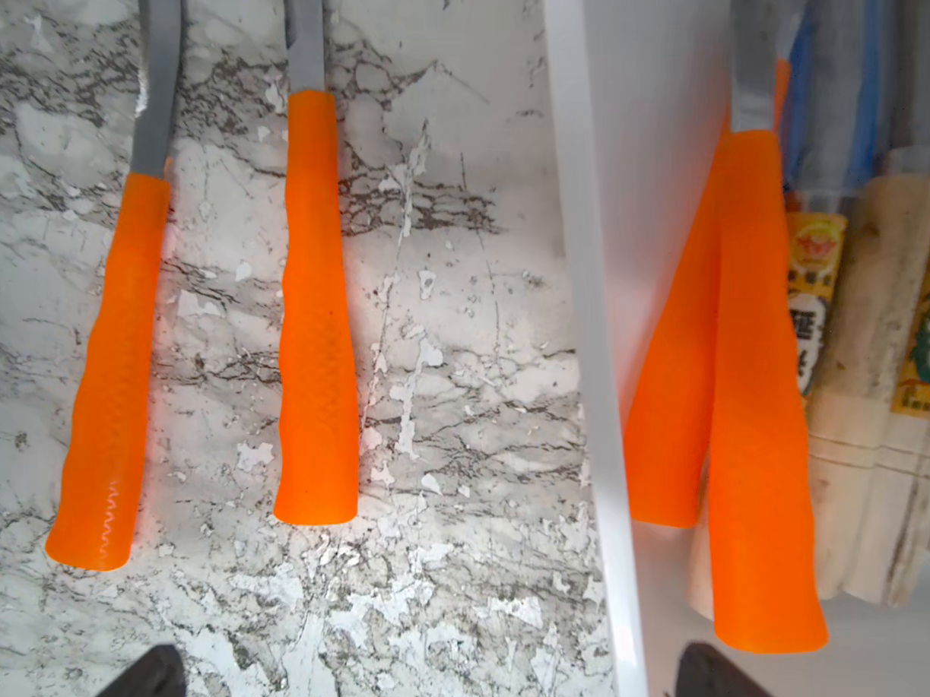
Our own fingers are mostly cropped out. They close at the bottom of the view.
lateral offset of the smooth tapered orange handle seen at (318, 372) from the gripper fingers? (Unit: cm)
From here, 3.6 cm to the left.
From where this photo was taken, how far away is the smooth tapered orange handle seen at (318, 372)? (Unit: cm)
18.4 cm, roughly.
The smooth tapered orange handle seen at (318, 372): how far above or below the gripper axis, as the wrist camera sees it? (Unit: cm)
That's 1.0 cm up, gripper frame.
